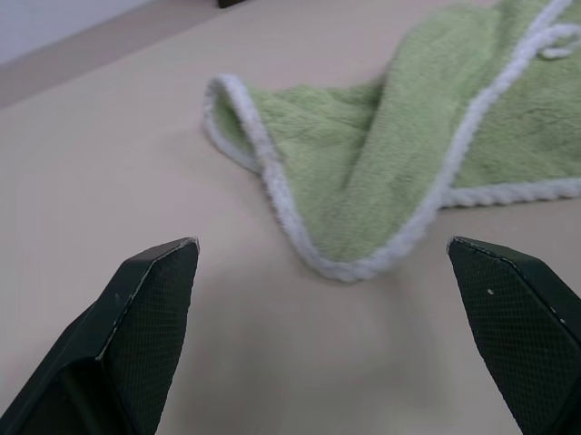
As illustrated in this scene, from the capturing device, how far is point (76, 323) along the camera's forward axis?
2.43 inches

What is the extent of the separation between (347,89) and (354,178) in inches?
3.41

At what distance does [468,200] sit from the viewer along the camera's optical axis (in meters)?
0.166

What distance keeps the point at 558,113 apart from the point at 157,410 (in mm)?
218

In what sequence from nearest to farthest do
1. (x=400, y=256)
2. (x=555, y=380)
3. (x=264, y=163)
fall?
1. (x=555, y=380)
2. (x=400, y=256)
3. (x=264, y=163)

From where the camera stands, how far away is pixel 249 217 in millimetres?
194

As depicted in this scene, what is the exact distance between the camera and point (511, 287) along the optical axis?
7.3cm

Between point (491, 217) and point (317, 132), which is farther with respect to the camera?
point (317, 132)

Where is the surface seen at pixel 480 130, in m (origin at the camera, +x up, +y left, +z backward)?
(0.047, -0.100, -0.187)

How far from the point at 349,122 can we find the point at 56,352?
7.69 inches

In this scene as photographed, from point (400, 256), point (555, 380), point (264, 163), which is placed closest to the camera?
point (555, 380)

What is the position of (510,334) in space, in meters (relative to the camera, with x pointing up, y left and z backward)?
(-0.024, -0.046, -0.074)

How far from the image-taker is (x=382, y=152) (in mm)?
175

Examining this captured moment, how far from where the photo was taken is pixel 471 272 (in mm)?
91

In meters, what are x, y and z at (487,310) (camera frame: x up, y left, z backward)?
(-0.021, -0.046, -0.083)

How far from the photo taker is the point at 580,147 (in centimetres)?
16.7

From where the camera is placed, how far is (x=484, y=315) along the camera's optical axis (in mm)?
85

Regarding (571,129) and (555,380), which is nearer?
(555,380)

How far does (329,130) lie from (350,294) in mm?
111

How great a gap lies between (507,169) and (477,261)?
10.7cm

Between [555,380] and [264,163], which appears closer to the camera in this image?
[555,380]

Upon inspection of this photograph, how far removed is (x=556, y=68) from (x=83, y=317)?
0.257m

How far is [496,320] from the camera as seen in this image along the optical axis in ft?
0.261
